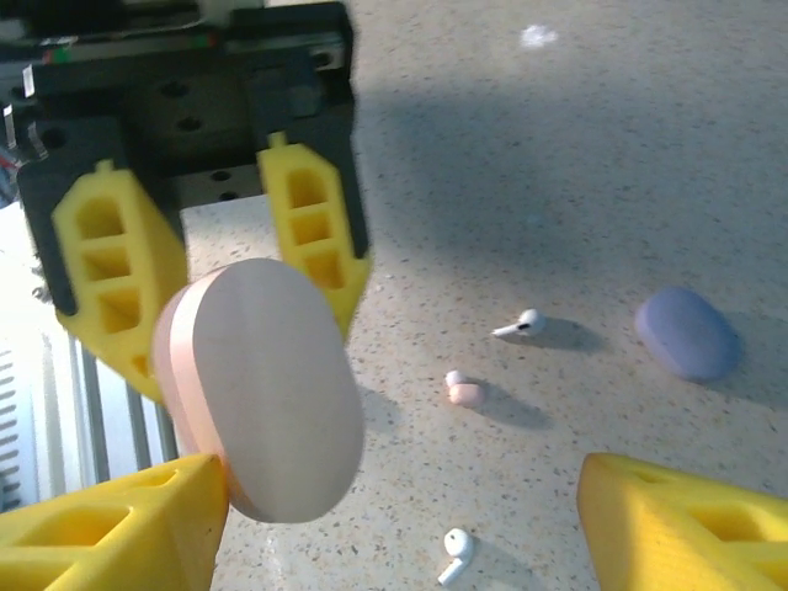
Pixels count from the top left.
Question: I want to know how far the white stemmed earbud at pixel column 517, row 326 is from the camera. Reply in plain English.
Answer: From the lens, the white stemmed earbud at pixel column 517, row 326 is about 308 millimetres away.

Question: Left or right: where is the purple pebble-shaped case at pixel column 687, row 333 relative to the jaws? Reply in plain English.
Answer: Relative to the end effector, the purple pebble-shaped case falls on the right.

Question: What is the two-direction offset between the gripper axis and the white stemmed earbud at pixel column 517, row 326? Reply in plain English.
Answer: To center the white stemmed earbud at pixel column 517, row 326 on the tool axis, the gripper moves 76 millimetres to the right and 79 millimetres down.

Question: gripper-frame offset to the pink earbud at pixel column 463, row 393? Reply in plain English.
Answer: The fingertips will meet the pink earbud at pixel column 463, row 393 after a gripper-frame move of 40 millimetres to the right, 111 millimetres down and 174 millimetres forward.

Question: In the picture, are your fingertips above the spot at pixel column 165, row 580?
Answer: Yes.

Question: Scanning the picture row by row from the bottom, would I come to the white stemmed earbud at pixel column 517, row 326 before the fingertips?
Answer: No.

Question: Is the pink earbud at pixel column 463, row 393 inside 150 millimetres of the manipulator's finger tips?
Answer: no

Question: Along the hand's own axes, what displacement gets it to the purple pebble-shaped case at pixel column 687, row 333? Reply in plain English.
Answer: Measured from the fingertips in the tool frame, the purple pebble-shaped case at pixel column 687, row 333 lies 169 millimetres to the right, 69 millimetres down and 176 millimetres forward.

